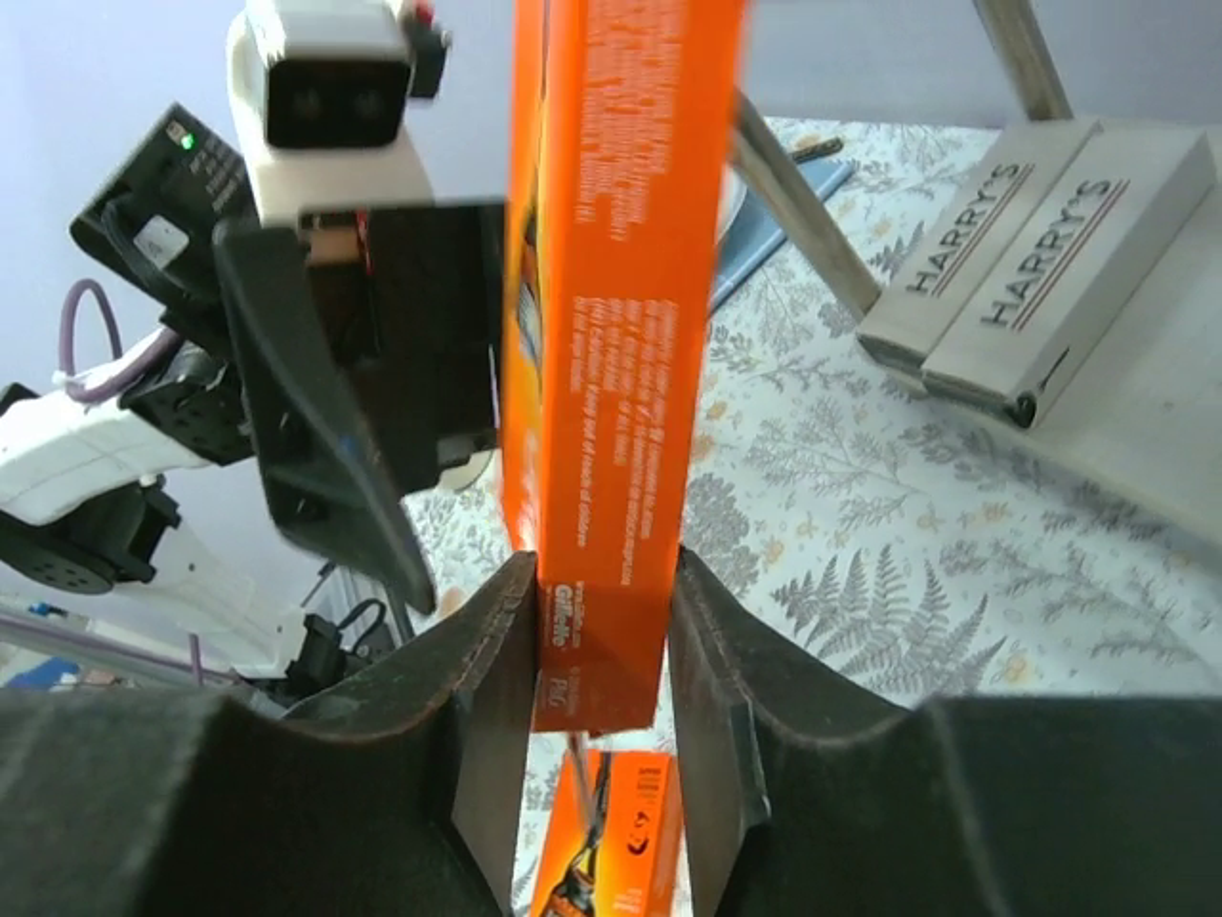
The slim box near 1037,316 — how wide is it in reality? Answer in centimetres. 6.4 cm
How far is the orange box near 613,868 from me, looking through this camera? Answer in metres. 0.476 m
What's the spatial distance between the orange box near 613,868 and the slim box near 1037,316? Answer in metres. 0.408 m
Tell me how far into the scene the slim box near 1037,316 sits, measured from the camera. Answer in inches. 14.9 in
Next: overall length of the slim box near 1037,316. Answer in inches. 7.0 in
